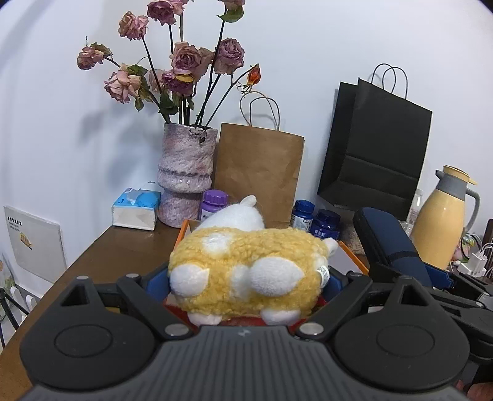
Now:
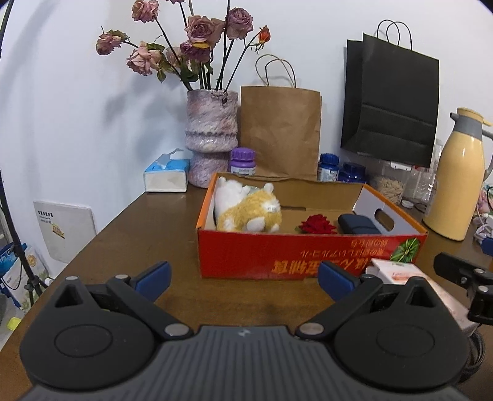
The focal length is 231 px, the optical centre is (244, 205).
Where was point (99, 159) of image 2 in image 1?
[71, 176]
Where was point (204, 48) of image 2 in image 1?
[187, 82]
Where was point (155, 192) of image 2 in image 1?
[122, 227]
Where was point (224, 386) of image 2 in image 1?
on the gripper
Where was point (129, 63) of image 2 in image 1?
[107, 88]
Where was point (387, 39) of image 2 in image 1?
[382, 85]
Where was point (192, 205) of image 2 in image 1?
[160, 246]
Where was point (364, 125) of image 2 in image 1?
[345, 177]
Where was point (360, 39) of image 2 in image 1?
[355, 83]
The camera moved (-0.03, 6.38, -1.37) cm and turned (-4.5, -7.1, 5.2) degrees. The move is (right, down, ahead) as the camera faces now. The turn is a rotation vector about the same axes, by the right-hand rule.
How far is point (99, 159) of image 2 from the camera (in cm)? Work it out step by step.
Match in image 1: (71, 176)
Lens distortion: too large to triangulate
Depth ≈ 65.9 cm
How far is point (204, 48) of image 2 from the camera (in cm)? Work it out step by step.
Match in image 1: (187, 82)
Lens distortion: too large to triangulate
Depth ≈ 35.4 cm
